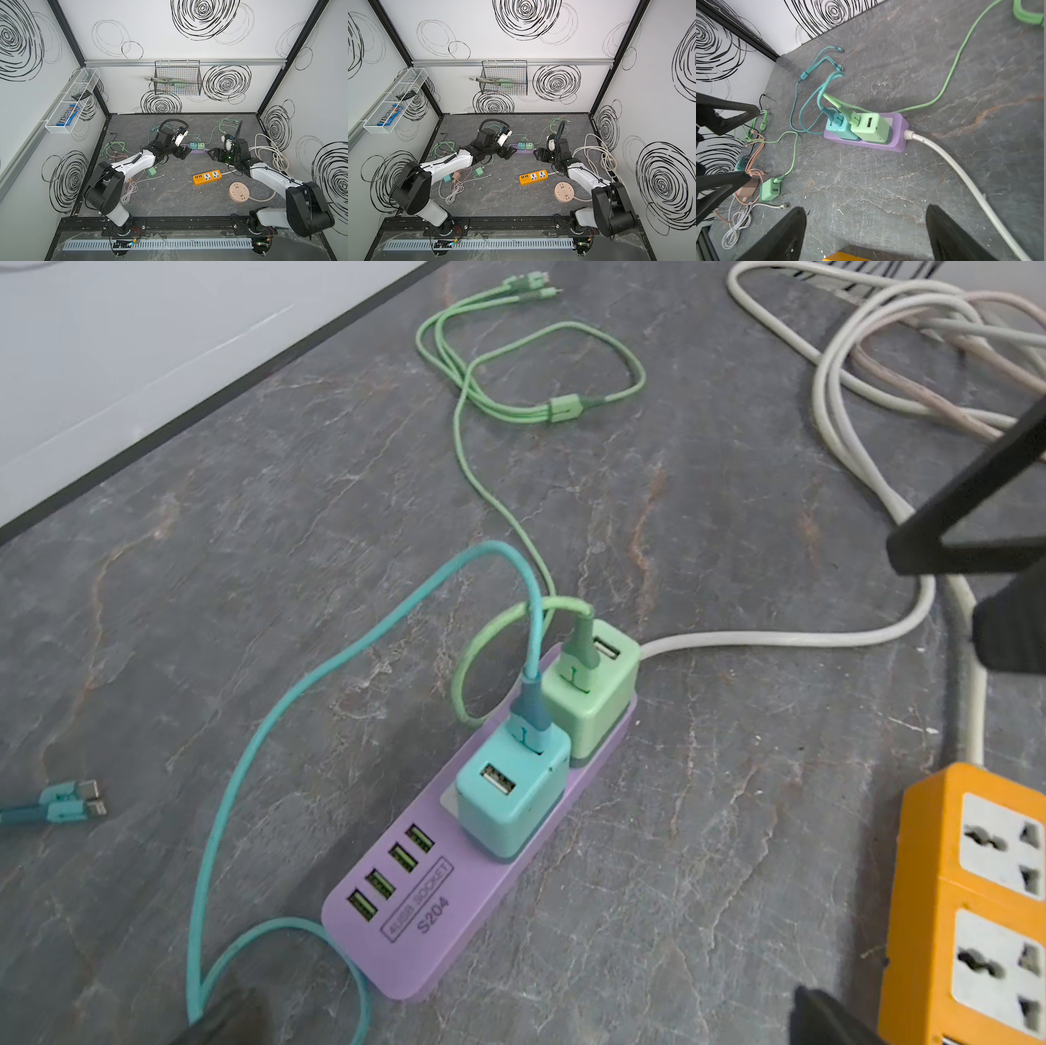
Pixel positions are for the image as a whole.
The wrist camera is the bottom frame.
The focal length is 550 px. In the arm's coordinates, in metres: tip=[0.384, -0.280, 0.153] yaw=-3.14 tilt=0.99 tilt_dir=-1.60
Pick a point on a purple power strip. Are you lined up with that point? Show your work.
Purple power strip: pixel (429, 939)
Going straight down, the gripper lands at: (501, 1028)
Offset right in the picture ≈ -0.029 m
Offset up in the picture ≈ 0.027 m
Picture right, in the arm's axes = (cos(yaw), sin(yaw)) = (cos(-3.14), sin(-3.14)) = (-1.000, -0.002)
Picture up, in the arm's axes = (-sin(yaw), cos(yaw)) = (0.002, -1.000)
Move = offset right · picture right + offset up · picture up = -0.029 · (-1.000, -0.002) + 0.027 · (0.002, -1.000) = (0.029, -0.027) m
Target = tip + move = (0.384, -0.280) + (0.029, -0.027) = (0.413, -0.307) m
Distance to move = √(0.029² + (-0.027)²) = 0.040 m
Lined up (within 0.02 m)? 0.040 ≥ 0.02, so no
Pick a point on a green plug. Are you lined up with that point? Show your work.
Green plug: pixel (592, 698)
Going straight down, the gripper lands at: (501, 1028)
Offset right in the picture ≈ 0.029 m
Offset up in the picture ≈ 0.099 m
Picture right, in the arm's axes = (cos(yaw), sin(yaw)) = (cos(-3.14), sin(-3.14)) = (-1.000, -0.002)
Picture up, in the arm's axes = (-sin(yaw), cos(yaw)) = (0.002, -1.000)
Move = offset right · picture right + offset up · picture up = 0.029 · (-1.000, -0.002) + 0.099 · (0.002, -1.000) = (-0.029, -0.099) m
Target = tip + move = (0.384, -0.280) + (-0.029, -0.099) = (0.355, -0.379) m
Distance to move = √((-0.029)² + (-0.099)²) = 0.103 m
Lined up (within 0.02 m)? 0.103 ≥ 0.02, so no
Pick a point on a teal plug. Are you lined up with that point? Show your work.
Teal plug: pixel (509, 801)
Going straight down, the gripper lands at: (501, 1028)
Offset right in the picture ≈ -0.001 m
Offset up in the picture ≈ 0.062 m
Picture right, in the arm's axes = (cos(yaw), sin(yaw)) = (cos(-3.14), sin(-3.14)) = (-1.000, -0.002)
Picture up, in the arm's axes = (-sin(yaw), cos(yaw)) = (0.002, -1.000)
Move = offset right · picture right + offset up · picture up = -0.001 · (-1.000, -0.002) + 0.062 · (0.002, -1.000) = (0.001, -0.062) m
Target = tip + move = (0.384, -0.280) + (0.001, -0.062) = (0.385, -0.342) m
Distance to move = √(0.001² + (-0.062)²) = 0.062 m
Lined up (within 0.02 m)? 0.062 ≥ 0.02, so no
